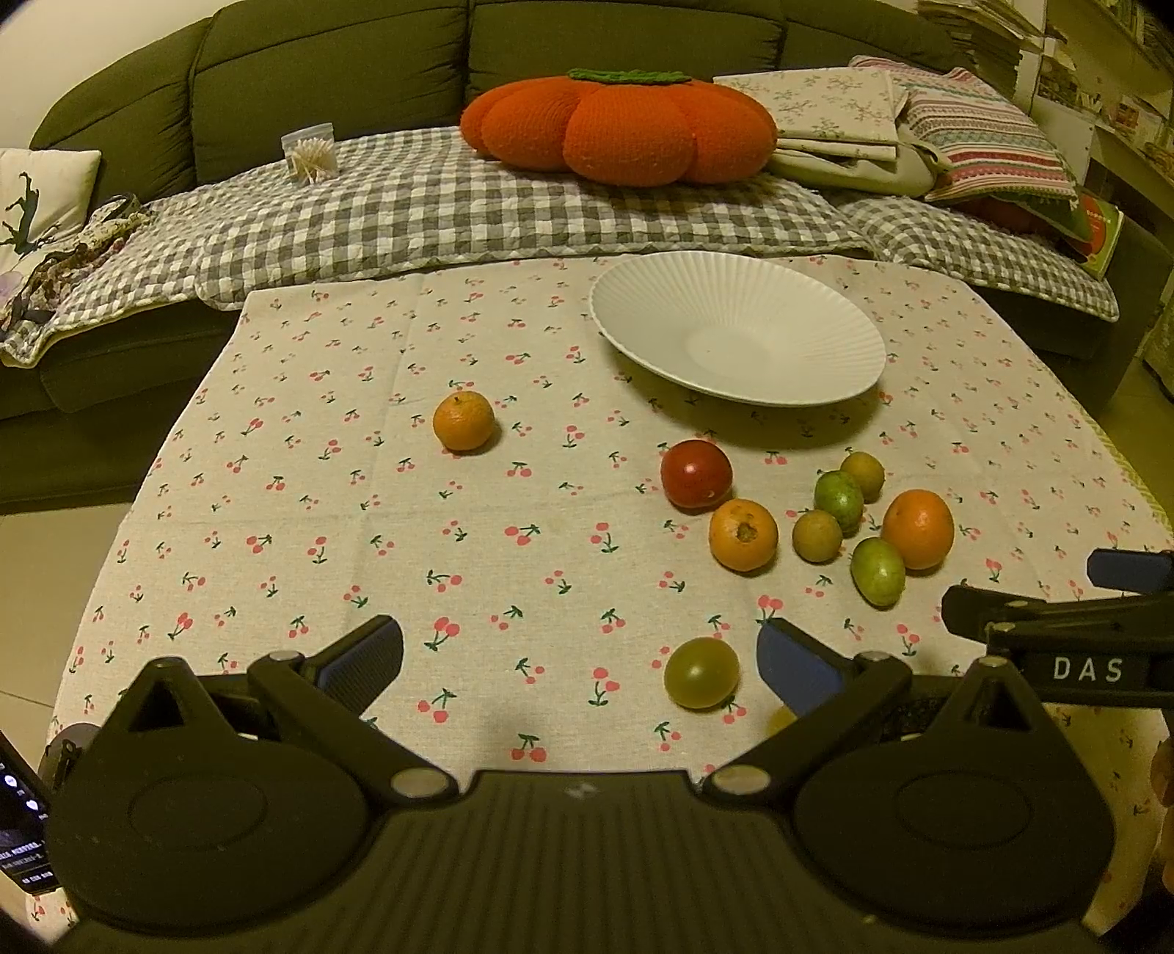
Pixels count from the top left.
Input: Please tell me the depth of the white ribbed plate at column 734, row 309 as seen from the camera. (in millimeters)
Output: roughly 408 millimeters
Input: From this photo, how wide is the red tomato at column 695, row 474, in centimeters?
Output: roughly 3.7 centimeters
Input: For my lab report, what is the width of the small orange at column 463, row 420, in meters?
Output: roughly 0.036 meters
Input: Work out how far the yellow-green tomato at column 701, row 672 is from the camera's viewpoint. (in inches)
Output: roughly 7.8 inches
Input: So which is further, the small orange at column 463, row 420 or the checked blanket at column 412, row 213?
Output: the checked blanket
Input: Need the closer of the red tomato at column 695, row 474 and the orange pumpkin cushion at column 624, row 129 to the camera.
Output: the red tomato
